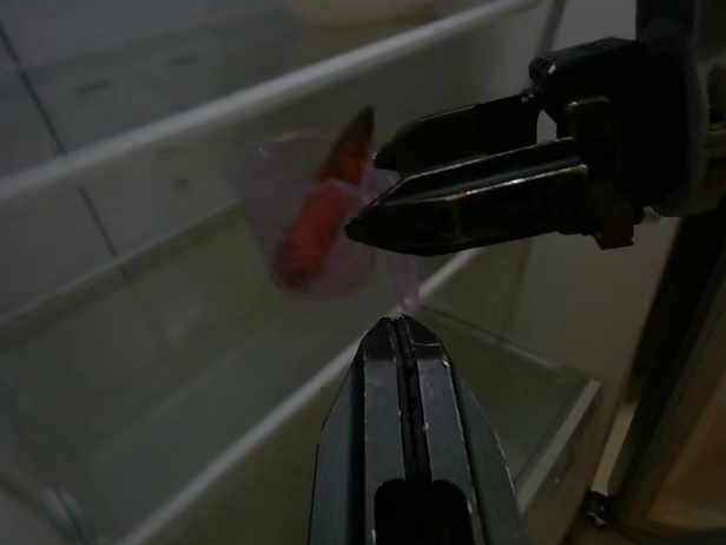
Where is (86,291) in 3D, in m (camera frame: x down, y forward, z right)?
(0.019, 0.459, -0.273)

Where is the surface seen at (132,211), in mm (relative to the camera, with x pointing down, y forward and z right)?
(-60, 464, -229)

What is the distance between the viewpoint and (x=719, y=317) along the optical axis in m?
0.44

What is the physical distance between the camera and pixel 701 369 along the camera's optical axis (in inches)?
18.74

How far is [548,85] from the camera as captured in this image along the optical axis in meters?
0.16

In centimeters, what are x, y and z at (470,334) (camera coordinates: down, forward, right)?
(8.3, 63.4, 14.5)

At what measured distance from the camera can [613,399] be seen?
1.824ft

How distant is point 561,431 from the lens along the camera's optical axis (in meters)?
0.50

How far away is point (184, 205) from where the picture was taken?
49.6 cm

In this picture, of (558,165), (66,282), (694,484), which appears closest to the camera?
(558,165)

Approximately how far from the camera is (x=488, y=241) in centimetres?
17.4

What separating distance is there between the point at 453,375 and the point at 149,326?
1.639 feet

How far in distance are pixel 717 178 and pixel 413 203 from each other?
0.11 metres

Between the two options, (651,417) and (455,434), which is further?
(651,417)

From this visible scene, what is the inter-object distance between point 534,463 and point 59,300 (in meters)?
0.50

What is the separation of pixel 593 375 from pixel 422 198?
48.2cm

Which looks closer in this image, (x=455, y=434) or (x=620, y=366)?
(x=455, y=434)

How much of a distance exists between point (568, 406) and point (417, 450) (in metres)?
0.53

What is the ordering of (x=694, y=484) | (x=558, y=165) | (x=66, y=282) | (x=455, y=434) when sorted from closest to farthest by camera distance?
(x=455, y=434) < (x=558, y=165) < (x=66, y=282) < (x=694, y=484)

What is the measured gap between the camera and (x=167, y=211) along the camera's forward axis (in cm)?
48.6

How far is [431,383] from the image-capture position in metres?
0.08

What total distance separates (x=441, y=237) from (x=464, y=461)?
0.368ft

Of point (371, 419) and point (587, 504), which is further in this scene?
point (587, 504)
